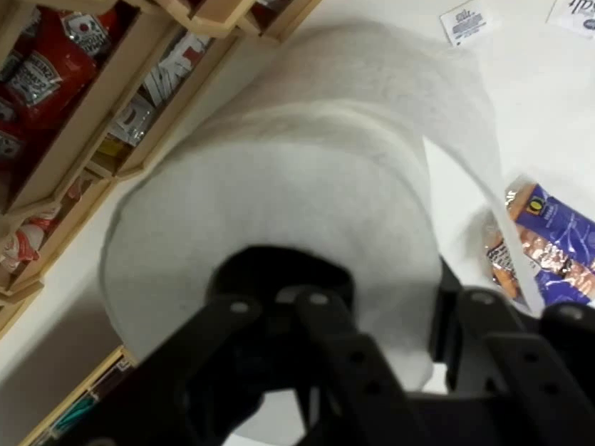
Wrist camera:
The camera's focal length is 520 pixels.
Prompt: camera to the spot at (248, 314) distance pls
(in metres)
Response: 0.120

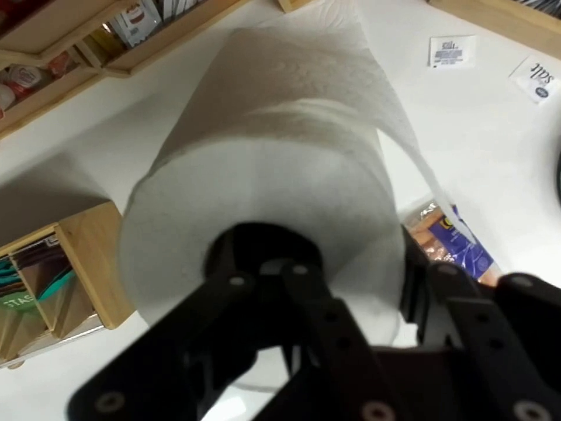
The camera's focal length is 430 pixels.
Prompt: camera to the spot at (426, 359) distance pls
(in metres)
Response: 0.095

